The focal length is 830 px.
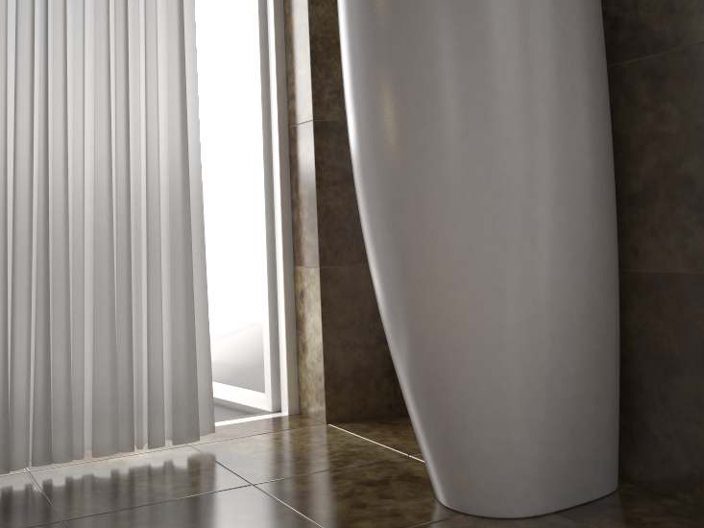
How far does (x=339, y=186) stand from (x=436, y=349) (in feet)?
2.62

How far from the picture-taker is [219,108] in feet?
7.70

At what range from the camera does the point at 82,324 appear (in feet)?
5.58

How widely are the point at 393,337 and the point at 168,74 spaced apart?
0.79m

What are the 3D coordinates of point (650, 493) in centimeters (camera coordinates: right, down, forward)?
(48, 36, 148)

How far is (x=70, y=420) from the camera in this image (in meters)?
1.69

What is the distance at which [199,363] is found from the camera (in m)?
1.86

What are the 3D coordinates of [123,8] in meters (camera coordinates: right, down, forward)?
(-0.50, -0.55, 1.71)

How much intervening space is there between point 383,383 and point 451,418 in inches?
30.2

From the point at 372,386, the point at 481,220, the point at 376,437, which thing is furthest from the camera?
the point at 372,386

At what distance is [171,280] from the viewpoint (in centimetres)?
178

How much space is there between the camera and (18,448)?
1.64 metres

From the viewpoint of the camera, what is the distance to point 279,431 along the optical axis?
6.49 ft

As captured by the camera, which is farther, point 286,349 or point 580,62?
point 286,349

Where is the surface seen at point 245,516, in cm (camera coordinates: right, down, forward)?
(-17, 39, 142)

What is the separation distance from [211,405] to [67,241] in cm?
48

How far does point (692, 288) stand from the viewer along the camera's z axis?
138 cm

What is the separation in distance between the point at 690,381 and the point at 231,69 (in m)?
1.43

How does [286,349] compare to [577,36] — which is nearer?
[577,36]

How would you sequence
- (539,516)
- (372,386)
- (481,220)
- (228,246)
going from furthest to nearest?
(228,246), (372,386), (539,516), (481,220)

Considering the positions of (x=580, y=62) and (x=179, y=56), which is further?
(x=179, y=56)

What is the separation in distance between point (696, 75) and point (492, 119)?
36 cm

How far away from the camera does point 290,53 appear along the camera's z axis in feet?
6.87
